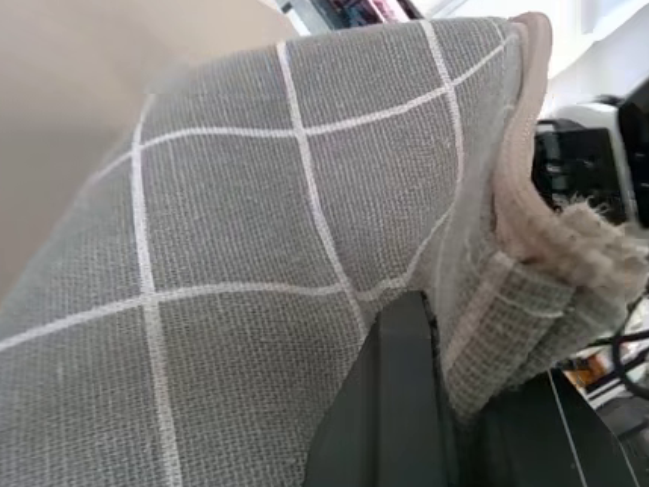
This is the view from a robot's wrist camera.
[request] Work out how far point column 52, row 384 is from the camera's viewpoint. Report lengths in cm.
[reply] 9.5 cm
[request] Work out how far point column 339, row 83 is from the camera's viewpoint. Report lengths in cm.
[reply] 14.6 cm
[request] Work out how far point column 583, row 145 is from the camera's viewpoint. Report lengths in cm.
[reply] 19.2 cm
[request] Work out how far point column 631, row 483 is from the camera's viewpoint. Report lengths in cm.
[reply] 5.7 cm
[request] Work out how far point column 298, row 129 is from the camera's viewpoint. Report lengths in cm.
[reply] 13.9 cm
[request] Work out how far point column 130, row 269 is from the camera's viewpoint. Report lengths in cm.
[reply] 11.1 cm
